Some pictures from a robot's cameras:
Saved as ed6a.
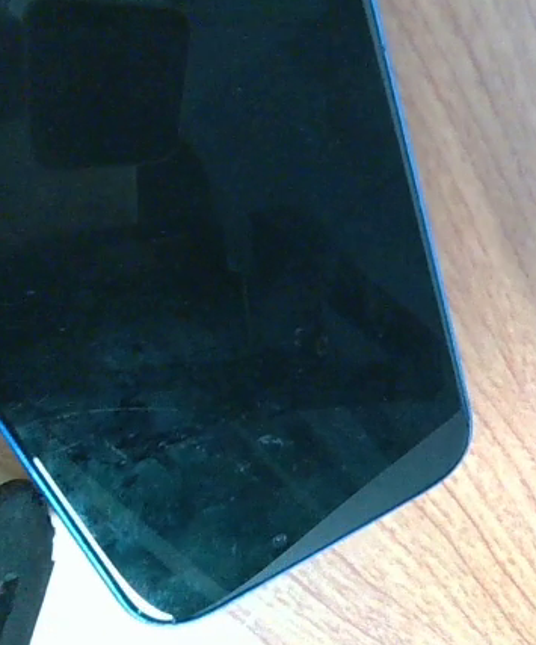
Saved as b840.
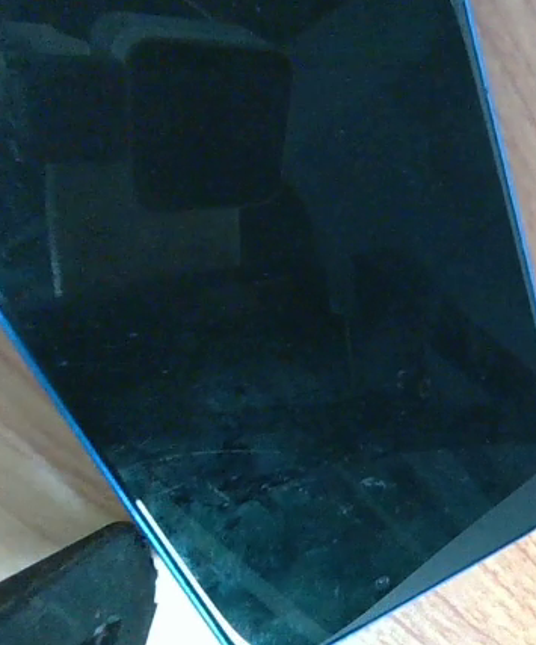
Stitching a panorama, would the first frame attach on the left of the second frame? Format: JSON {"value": "no"}
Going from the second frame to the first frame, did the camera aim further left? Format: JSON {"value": "no"}
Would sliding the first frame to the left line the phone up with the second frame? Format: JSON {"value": "no"}
